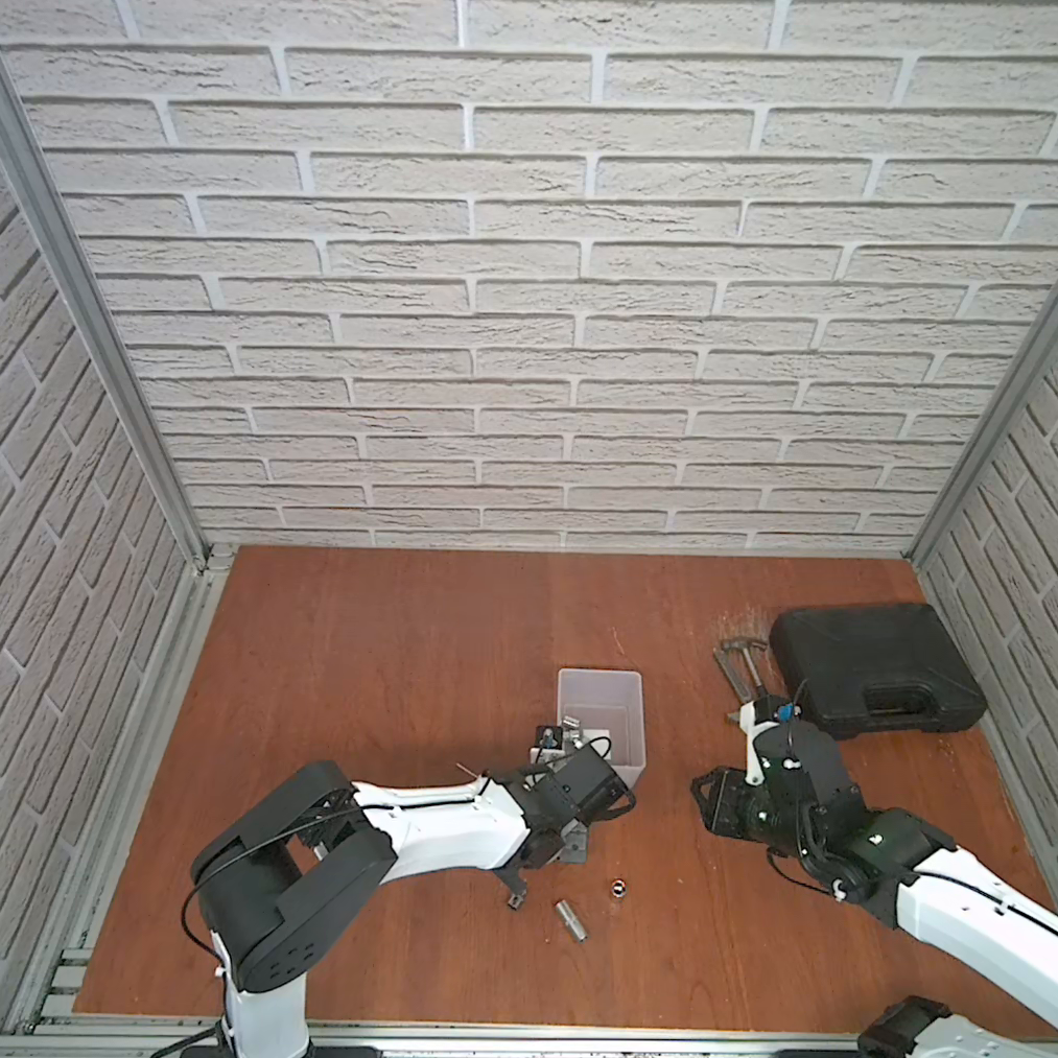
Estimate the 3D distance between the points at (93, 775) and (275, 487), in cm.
48.6
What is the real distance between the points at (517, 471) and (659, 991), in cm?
73.1
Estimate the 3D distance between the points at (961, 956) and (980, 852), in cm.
45.7
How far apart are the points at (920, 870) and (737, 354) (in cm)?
69.7
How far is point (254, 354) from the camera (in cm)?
99.7
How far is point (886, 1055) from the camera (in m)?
0.66
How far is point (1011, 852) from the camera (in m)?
0.92
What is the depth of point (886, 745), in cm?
101.6
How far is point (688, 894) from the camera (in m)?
0.89
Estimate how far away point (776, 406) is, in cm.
106.6
